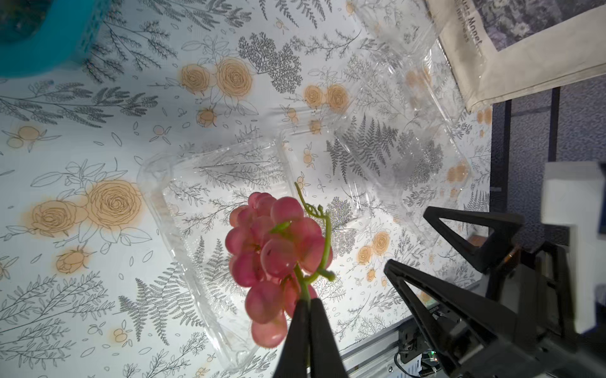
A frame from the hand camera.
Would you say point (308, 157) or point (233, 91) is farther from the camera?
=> Point (308, 157).
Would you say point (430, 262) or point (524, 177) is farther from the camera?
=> Point (524, 177).
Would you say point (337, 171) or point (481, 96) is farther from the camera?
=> Point (481, 96).
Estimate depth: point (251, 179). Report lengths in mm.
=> Approximately 263 mm.
